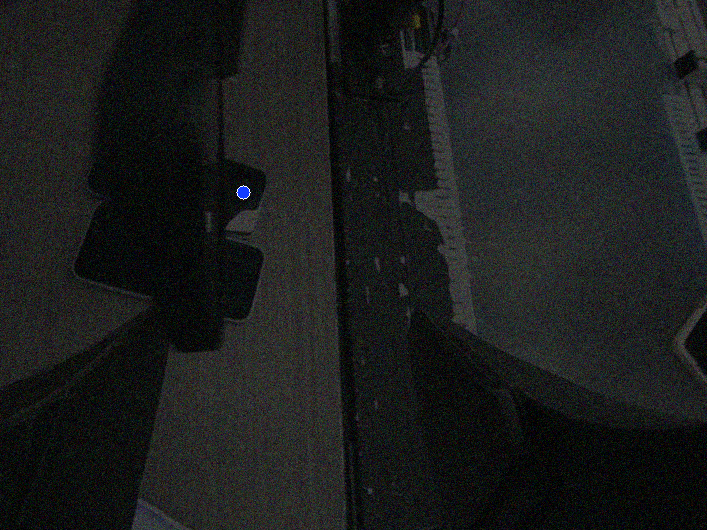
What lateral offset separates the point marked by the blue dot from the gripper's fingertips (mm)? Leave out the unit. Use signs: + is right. -52
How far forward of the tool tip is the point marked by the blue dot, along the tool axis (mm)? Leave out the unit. 257
